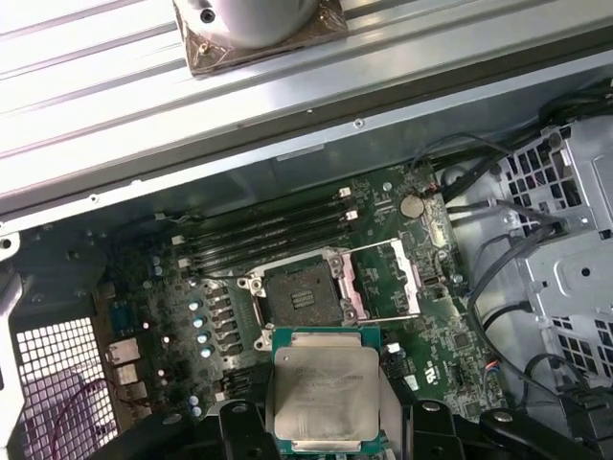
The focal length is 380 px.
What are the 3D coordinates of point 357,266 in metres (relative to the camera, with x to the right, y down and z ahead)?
(0.047, 0.028, 0.332)

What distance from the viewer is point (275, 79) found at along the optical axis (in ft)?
1.212

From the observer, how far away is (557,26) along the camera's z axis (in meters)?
0.356

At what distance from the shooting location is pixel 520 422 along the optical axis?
103 mm

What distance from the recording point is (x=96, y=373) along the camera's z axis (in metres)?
0.284

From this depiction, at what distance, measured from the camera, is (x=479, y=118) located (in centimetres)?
27.0

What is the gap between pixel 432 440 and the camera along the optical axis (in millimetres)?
95

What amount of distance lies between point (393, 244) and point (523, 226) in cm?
12.0

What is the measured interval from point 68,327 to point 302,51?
314 mm

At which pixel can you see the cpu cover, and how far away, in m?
(393, 280), 0.330 m

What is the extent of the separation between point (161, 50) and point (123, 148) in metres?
0.106

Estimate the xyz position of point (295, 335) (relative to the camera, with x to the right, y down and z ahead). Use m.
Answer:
(-0.004, 0.042, 0.159)

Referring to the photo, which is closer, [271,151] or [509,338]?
[271,151]

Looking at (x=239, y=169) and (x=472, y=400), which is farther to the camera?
(x=472, y=400)

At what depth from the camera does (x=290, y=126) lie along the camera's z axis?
189 millimetres

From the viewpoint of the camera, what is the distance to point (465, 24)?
36.4 cm

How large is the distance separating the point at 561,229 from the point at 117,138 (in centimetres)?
39.0

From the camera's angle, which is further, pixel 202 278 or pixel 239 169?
pixel 202 278
